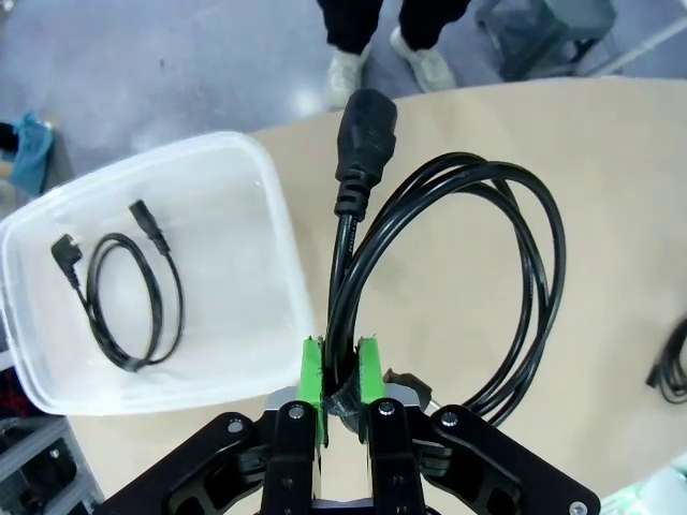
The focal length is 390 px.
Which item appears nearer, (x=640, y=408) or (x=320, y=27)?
(x=640, y=408)

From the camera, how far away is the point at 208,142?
0.925ft

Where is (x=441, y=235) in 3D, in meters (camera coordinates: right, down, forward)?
(0.104, -0.031, 0.397)

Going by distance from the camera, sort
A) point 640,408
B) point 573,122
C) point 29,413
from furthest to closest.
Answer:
1. point 29,413
2. point 640,408
3. point 573,122

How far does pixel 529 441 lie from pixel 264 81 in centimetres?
129.6

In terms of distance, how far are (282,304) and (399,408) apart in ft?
0.98

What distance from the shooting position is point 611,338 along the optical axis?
402mm

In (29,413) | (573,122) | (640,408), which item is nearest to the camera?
(573,122)

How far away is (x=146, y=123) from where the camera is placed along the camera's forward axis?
4.151ft

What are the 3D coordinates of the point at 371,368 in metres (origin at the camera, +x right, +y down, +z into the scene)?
(0.010, 0.034, 0.126)

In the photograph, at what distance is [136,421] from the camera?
42.8 cm

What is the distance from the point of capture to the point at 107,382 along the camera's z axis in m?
0.38

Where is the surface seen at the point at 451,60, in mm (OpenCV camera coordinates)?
(382, -719, 1200)

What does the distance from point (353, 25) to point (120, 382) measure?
92.6 centimetres

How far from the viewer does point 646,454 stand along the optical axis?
41.7 centimetres

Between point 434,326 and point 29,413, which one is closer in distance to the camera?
point 434,326

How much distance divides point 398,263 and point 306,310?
0.14 m

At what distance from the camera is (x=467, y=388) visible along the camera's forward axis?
0.41 meters

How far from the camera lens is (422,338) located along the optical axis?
1.336 ft

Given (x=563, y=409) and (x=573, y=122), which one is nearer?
(x=573, y=122)

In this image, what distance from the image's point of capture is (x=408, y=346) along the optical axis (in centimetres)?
40.9

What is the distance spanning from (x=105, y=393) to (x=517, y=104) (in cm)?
56.1

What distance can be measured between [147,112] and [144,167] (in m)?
1.23
